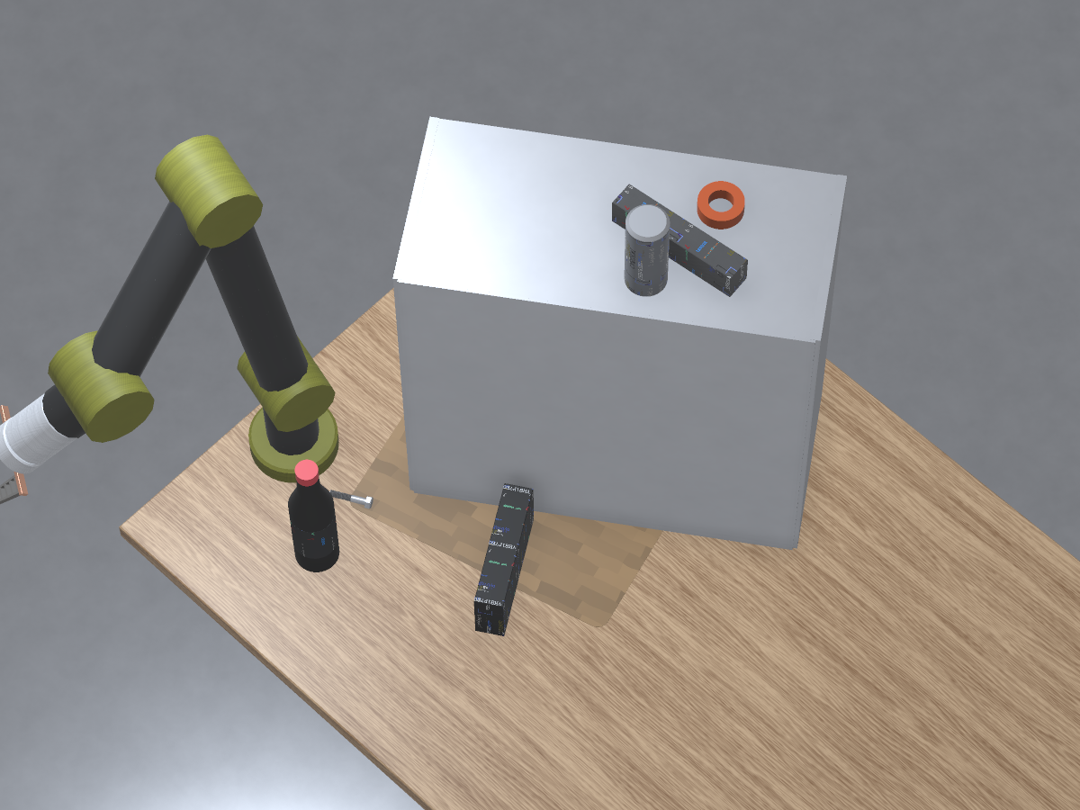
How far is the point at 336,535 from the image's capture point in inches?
195.17

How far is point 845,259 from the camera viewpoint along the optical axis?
625.8 centimetres

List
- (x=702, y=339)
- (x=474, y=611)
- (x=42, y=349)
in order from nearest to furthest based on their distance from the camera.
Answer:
(x=702, y=339) < (x=474, y=611) < (x=42, y=349)

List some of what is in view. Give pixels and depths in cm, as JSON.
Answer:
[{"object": "can", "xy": [646, 250], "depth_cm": 447.4}, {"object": "box", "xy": [504, 560], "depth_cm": 491.0}]

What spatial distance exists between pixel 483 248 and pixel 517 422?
1.046 feet

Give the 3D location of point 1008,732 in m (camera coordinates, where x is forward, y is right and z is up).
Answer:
(4.879, 0.609, -0.425)

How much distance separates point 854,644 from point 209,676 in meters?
1.33

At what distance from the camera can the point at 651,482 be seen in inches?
193.61

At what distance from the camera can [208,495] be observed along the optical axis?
5061 mm

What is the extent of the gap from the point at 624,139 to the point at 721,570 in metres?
1.54

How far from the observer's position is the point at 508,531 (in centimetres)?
493.1

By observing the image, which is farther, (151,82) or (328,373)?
(151,82)

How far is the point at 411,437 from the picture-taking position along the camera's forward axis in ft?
16.16

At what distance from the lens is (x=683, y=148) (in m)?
6.37

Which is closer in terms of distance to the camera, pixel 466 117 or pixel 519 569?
pixel 519 569

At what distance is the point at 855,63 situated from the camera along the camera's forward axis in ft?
21.17

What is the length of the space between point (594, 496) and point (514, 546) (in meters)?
0.14

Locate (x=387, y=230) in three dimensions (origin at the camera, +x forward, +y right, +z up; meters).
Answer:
(6.293, -0.256, 0.292)
